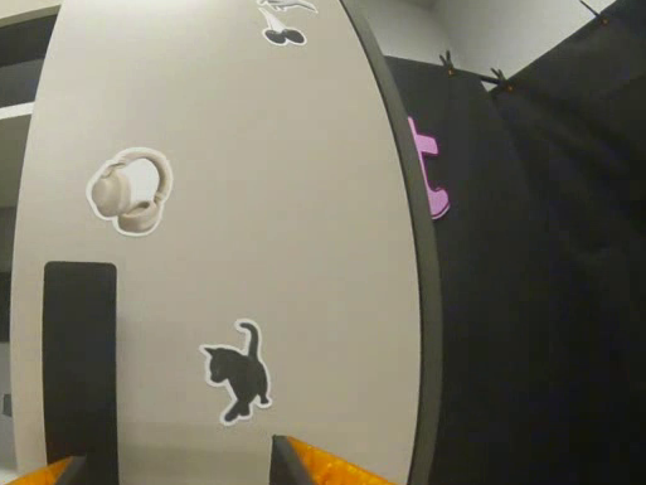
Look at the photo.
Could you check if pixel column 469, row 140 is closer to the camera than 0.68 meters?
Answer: no
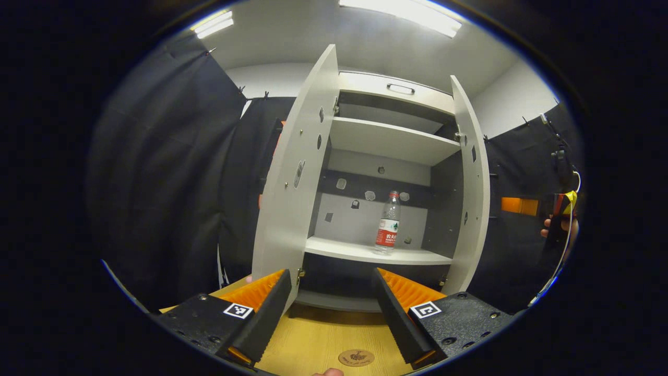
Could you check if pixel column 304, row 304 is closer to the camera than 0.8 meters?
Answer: yes
